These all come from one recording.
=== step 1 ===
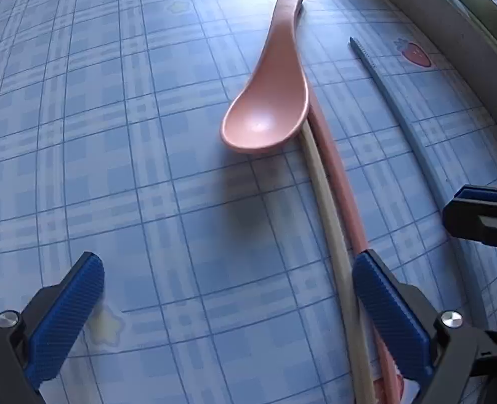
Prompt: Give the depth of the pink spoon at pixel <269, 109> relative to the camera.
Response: 13.0cm.

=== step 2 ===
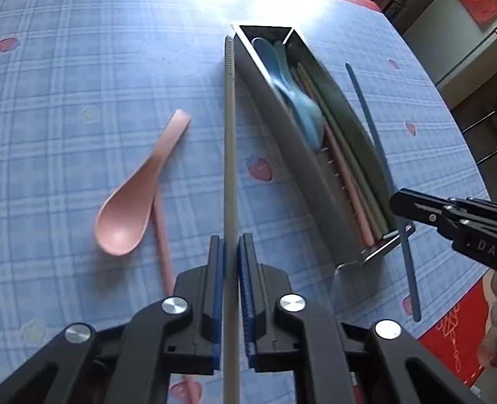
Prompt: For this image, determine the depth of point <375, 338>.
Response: 6.8cm.

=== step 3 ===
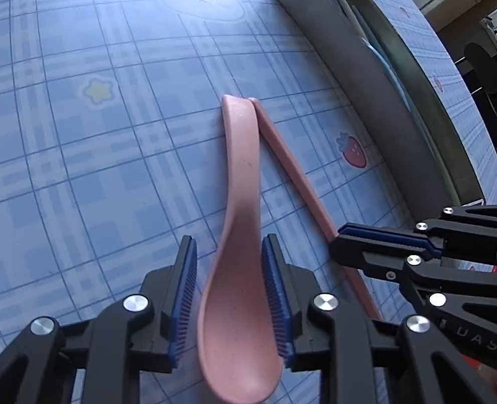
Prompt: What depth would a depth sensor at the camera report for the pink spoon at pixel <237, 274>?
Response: 13.2cm.

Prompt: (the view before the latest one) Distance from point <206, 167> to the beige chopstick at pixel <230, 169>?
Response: 13.6cm.

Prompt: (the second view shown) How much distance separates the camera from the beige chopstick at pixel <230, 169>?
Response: 14.2cm.

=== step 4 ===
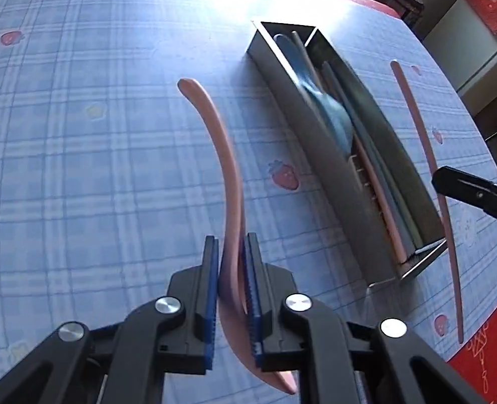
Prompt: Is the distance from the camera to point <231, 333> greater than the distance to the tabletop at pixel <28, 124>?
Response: No.

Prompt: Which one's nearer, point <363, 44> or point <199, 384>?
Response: Point <199, 384>.

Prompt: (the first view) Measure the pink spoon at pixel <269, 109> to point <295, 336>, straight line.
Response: 9.6cm.

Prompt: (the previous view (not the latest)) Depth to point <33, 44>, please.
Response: 11.3cm.

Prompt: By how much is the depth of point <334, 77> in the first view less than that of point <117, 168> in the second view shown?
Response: 8.0cm.

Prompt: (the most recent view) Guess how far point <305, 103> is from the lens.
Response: 25.6cm.

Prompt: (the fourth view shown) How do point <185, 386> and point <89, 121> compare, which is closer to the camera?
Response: Point <185, 386>.

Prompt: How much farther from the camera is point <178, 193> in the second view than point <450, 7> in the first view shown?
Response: 10.7cm.

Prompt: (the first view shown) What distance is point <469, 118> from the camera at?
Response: 16.3cm.

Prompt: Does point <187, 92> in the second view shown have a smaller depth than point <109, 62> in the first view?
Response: No.

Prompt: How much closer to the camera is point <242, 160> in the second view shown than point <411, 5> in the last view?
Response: 71.4cm.

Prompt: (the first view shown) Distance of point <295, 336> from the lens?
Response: 11.5cm.

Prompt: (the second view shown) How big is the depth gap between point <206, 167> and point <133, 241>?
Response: 6.9cm.

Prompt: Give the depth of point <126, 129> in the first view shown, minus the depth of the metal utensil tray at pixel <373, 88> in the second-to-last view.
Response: -6.4cm.

